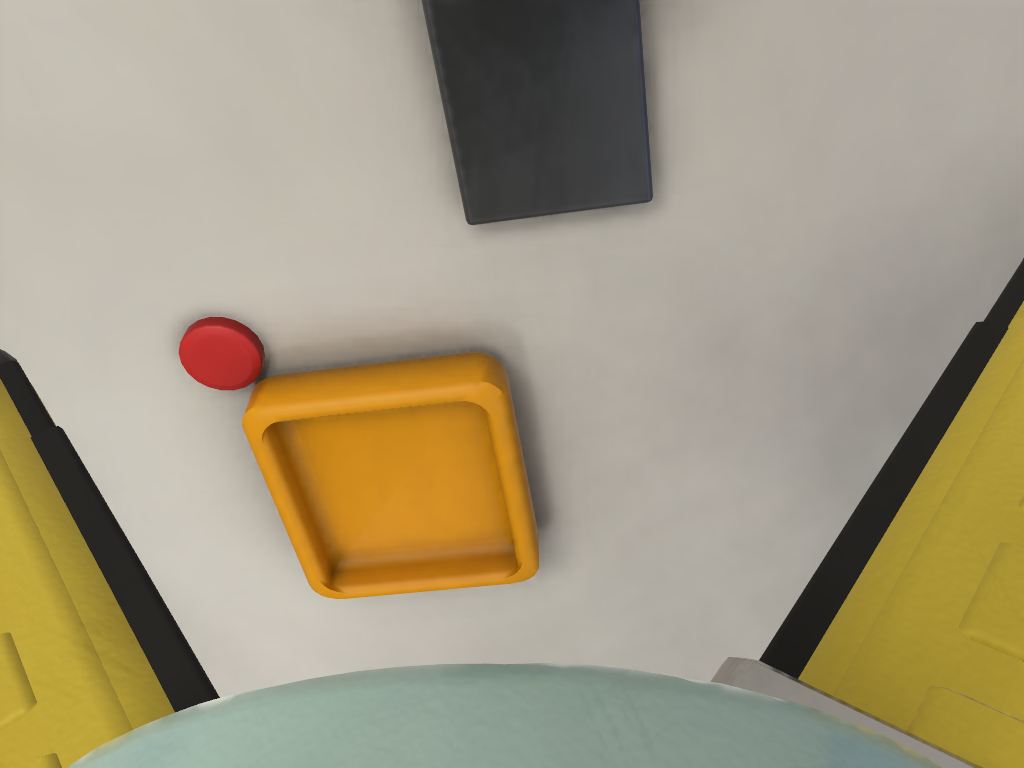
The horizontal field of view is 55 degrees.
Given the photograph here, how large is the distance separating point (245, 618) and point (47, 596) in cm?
36.5

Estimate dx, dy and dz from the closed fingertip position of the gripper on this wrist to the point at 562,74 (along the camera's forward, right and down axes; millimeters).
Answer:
(146, 13, -83)

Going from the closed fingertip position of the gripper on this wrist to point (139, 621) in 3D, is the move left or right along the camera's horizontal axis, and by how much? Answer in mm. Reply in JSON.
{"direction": "left", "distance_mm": 30}

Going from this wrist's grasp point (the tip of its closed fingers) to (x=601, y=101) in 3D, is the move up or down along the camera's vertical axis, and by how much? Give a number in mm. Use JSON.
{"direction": "up", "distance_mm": 77}

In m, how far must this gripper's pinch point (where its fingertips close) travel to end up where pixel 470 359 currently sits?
0.209

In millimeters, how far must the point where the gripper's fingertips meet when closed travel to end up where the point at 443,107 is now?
172

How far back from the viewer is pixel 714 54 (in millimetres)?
270

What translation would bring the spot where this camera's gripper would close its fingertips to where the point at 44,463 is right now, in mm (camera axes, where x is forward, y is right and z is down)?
(-22, -47, 8)

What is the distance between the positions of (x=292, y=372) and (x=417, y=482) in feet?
0.203

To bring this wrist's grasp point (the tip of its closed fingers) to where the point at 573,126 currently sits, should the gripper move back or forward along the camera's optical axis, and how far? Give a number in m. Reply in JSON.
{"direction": "forward", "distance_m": 0.155}

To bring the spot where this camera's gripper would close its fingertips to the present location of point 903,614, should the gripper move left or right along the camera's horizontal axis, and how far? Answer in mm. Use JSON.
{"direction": "right", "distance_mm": 25}

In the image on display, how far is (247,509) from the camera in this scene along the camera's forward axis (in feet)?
1.257

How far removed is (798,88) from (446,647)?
0.279 metres

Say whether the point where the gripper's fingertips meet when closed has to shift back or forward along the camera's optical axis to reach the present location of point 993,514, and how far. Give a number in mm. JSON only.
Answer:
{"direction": "back", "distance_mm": 48}

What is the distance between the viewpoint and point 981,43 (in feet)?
0.878

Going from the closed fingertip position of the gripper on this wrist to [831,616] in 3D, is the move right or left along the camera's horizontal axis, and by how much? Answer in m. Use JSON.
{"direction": "right", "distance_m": 0.022}

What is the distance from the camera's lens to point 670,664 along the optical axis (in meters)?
0.442

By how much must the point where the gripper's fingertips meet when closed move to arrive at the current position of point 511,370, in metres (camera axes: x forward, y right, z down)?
(0.221, -0.001, -0.005)

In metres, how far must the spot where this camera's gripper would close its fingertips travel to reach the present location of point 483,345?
0.215

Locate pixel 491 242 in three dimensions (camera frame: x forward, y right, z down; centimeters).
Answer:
(30.8, -0.6, -4.4)
